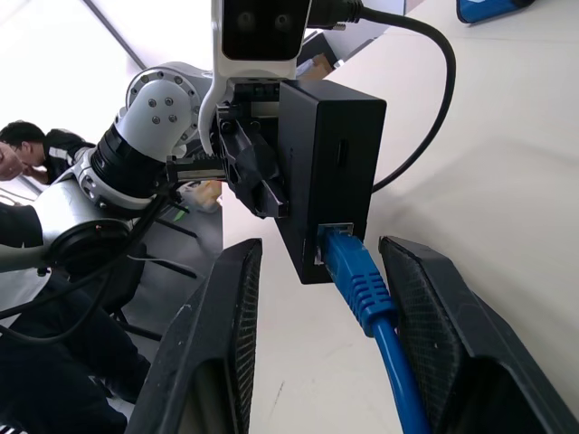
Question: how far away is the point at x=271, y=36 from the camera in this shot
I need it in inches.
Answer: 6.4 in

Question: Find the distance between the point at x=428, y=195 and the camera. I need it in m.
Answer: 0.269 m

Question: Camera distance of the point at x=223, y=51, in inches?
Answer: 6.4 in

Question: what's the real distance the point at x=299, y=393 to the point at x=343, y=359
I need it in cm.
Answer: 3.3 cm

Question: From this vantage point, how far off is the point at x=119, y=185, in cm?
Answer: 26.2 cm

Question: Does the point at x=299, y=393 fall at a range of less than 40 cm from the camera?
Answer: yes

